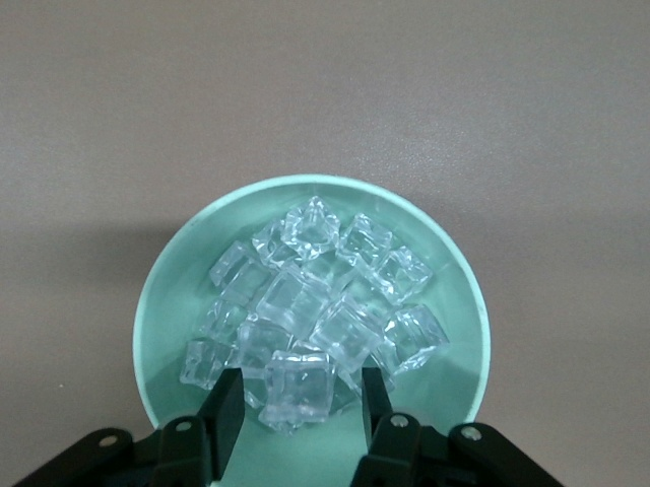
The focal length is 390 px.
**please estimate depth for the bowl at 163,294
Give it in centimetres.**
15.2 centimeters

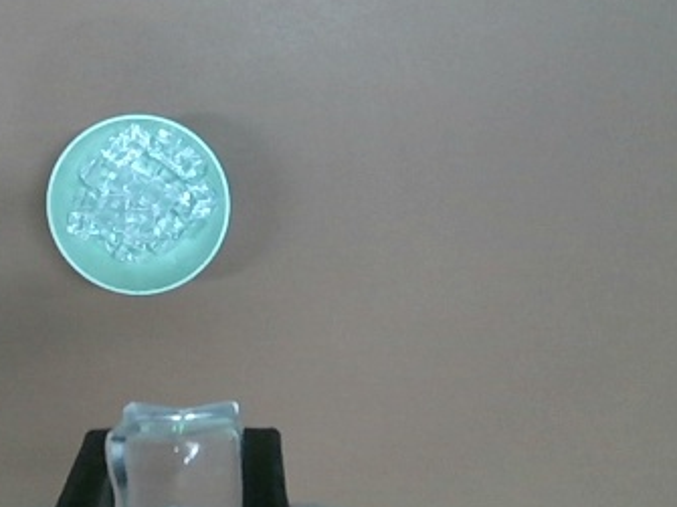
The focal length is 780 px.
**please estimate depth for the ice cube at 176,473
Give it in centimetres.**
14.5 centimeters

